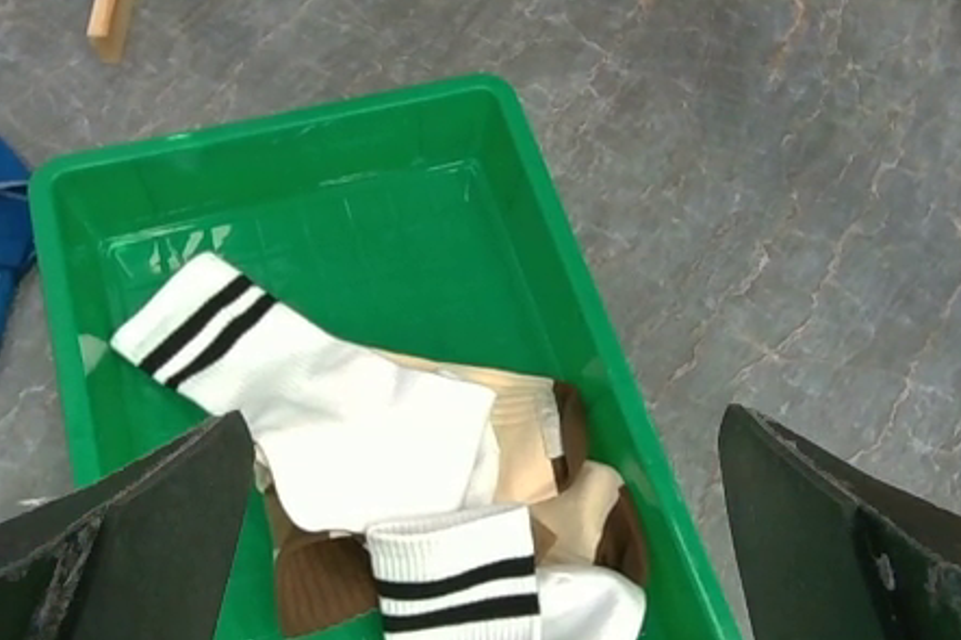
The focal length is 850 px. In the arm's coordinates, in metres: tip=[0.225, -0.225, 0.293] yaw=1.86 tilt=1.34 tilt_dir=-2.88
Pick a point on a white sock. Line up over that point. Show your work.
White sock: pixel (367, 441)
Spot straight below the gripper: (435, 623)
Offset right in the image: about -0.033 m
Offset up in the image: about 0.075 m
Image right, in the arm's axes = (cos(yaw), sin(yaw)) = (cos(1.86), sin(1.86)) = (-0.285, 0.958)
Image up, in the arm's axes = (-sin(yaw), cos(yaw)) = (-0.958, -0.285)
Move = offset right * image right + offset up * image up = -0.033 * (-0.285, 0.958) + 0.075 * (-0.958, -0.285) = (-0.062, -0.053) m
Target = tip + move = (0.225, -0.225) + (-0.062, -0.053) = (0.163, -0.278) m
Length of the move = sqrt((-0.062)^2 + (-0.053)^2) = 0.082 m
Already lined up (within 0.02 m)? 0.082 >= 0.02, so no
